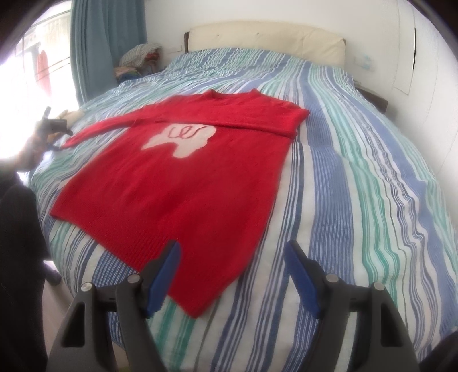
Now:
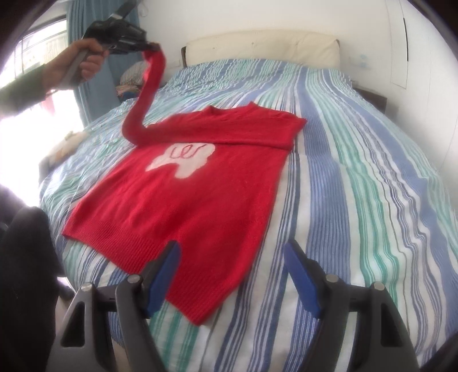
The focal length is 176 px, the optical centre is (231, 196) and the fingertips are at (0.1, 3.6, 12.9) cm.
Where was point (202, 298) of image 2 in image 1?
[199, 288]
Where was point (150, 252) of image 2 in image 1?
[143, 234]
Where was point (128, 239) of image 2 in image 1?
[120, 220]
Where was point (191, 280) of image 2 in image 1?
[187, 268]
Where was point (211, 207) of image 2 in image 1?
[210, 190]
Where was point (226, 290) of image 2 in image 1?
[226, 280]
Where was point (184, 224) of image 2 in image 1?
[181, 206]
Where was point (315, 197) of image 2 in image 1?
[320, 187]
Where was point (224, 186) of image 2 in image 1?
[225, 168]
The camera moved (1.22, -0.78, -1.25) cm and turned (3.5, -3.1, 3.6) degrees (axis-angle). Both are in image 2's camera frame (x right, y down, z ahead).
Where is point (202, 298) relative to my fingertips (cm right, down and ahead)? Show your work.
Match in image 1: (199, 288)
Lens distortion: too large to triangulate
Depth by eye ≈ 13.8 cm
Right of the camera ≈ -2.6 cm
Down from the camera ≈ 9.2 cm
From the fingertips = (right, down, depth) - fingertips = (-2.6, 9.2, 13.8) - (0.1, 3.6, 12.9) = (-2.7, 5.6, 0.9) cm
Between the fingers? no
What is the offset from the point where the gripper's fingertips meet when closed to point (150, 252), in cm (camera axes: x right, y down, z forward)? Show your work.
Match in image 1: (143, 234)
Lens distortion: too large to triangulate
Depth by eye ≈ 17.2 cm
Right of the camera ≈ -8.9 cm
Down from the camera ≈ 6.1 cm
From the fingertips = (right, down, depth) - fingertips = (-8.9, 6.1, 17.2) - (0.1, 3.6, 12.9) = (-9.0, 2.5, 4.3) cm
Between the fingers? no
